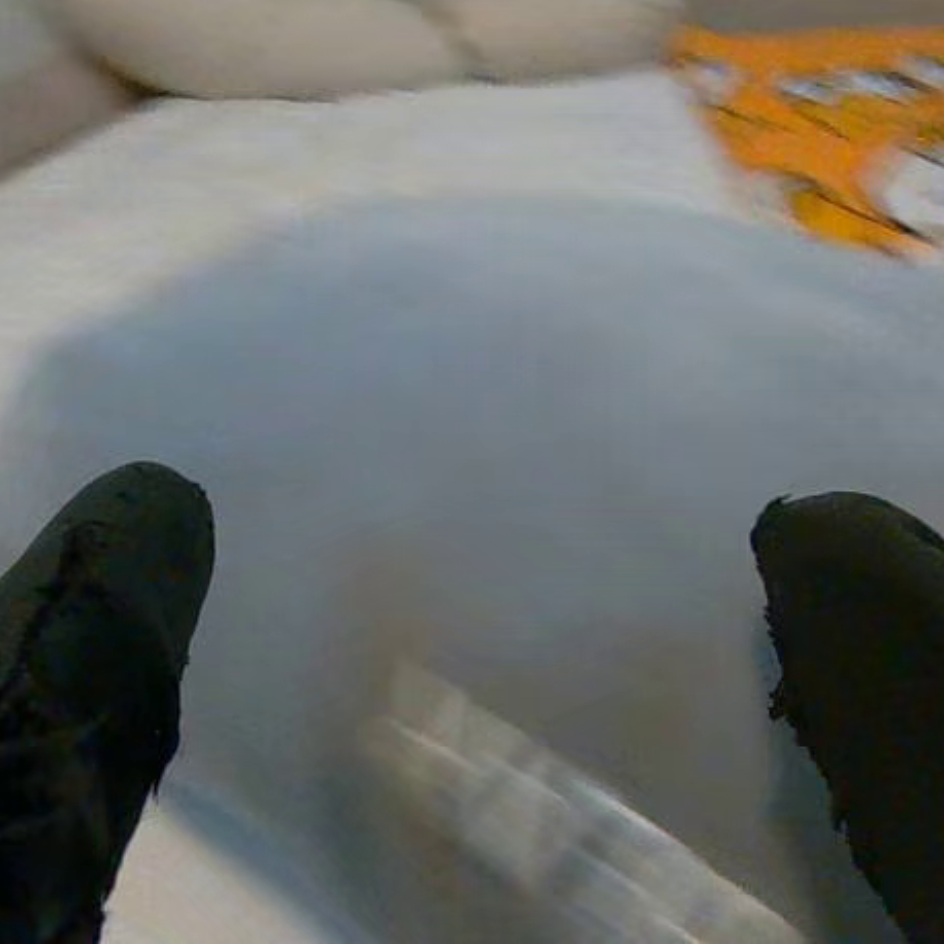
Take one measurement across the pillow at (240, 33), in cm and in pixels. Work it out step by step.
Physical size ≈ 46.8 cm
Edges: (67, 9), (458, 65)
Size in pixels = √((458 − 67)² + (65 − 9)²) = 395 px
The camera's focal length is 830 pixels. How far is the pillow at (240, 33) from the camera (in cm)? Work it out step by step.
Distance from the camera = focal length × physical size / size in pixels = 830 × 46.8 / 395 = 98.3 cm
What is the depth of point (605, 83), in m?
0.89
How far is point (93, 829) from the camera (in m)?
0.07
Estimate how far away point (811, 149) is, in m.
0.68
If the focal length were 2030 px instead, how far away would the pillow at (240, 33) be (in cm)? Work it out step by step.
Distance from the camera = focal length × physical size / size in pixels = 2030 × 46.8 / 395 = 240.5 cm
